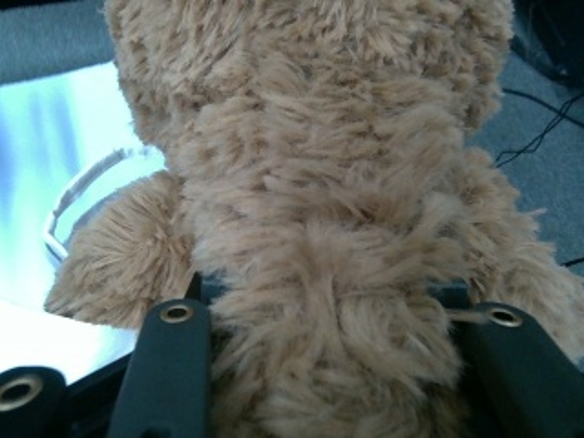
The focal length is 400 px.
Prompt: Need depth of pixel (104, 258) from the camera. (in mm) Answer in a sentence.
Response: From where the picture was taken, pixel (104, 258) is about 103 millimetres away.

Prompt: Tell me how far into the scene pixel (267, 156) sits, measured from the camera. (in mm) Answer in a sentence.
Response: Seen from the camera, pixel (267, 156) lies at a depth of 84 millimetres.

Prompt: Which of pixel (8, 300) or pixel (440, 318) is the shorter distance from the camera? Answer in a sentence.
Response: From the camera's viewpoint, the closer of pixel (8, 300) and pixel (440, 318) is pixel (440, 318).

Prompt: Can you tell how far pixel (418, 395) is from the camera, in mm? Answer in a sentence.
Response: The range from the camera to pixel (418, 395) is 66 millimetres.

